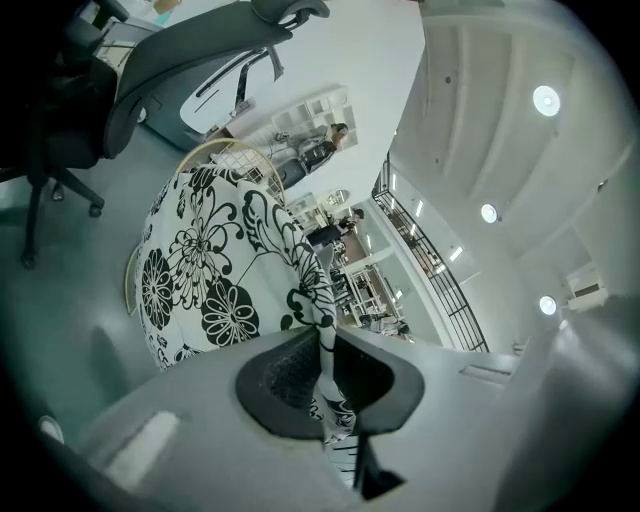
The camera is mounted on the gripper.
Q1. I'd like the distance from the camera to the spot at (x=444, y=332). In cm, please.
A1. About 310.0 centimeters.

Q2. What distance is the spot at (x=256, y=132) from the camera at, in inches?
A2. About 54.7 inches.

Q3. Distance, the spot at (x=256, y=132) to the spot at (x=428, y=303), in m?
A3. About 5.076 meters.

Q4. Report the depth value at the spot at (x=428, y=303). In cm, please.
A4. About 352.2 centimeters.

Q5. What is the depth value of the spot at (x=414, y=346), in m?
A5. About 0.063 meters.

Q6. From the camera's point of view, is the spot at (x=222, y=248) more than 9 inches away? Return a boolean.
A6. False

